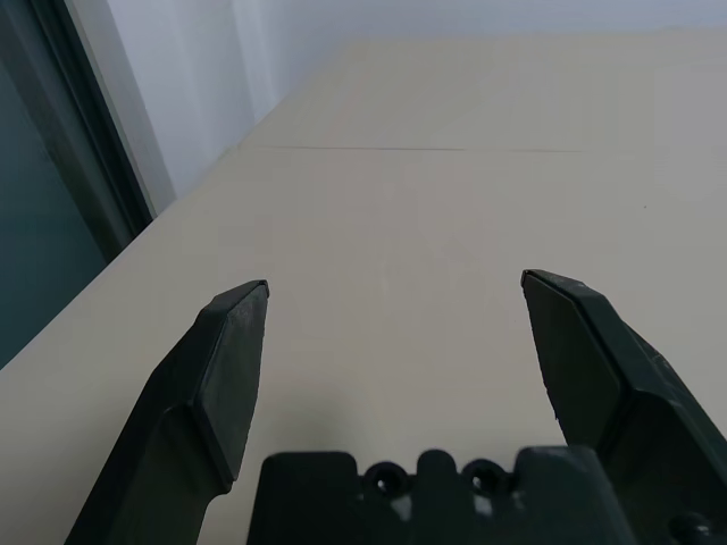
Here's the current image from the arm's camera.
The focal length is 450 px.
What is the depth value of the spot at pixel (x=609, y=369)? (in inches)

The spot at pixel (x=609, y=369) appears at a camera distance of 3 inches.

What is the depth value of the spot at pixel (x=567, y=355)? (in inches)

The spot at pixel (x=567, y=355) appears at a camera distance of 4 inches.

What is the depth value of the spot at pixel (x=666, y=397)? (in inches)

The spot at pixel (x=666, y=397) appears at a camera distance of 3 inches.

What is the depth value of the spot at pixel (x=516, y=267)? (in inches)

The spot at pixel (x=516, y=267) appears at a camera distance of 12 inches.

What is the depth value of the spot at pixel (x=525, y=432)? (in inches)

The spot at pixel (x=525, y=432) appears at a camera distance of 8 inches.

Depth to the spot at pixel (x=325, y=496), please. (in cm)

The estimated depth of the spot at pixel (x=325, y=496) from the camera is 6 centimetres.

